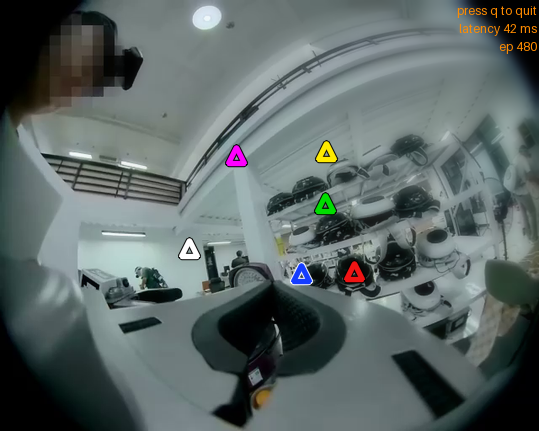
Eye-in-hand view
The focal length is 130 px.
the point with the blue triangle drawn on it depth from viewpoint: 1.30 metres
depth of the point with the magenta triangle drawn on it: 1.60 metres
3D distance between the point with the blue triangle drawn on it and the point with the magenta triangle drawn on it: 1.70 metres
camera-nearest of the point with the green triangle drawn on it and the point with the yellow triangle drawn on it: the point with the green triangle drawn on it
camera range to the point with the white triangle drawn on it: 4.07 metres
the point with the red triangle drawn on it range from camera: 0.92 metres
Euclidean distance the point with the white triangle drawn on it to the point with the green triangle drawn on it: 4.66 metres
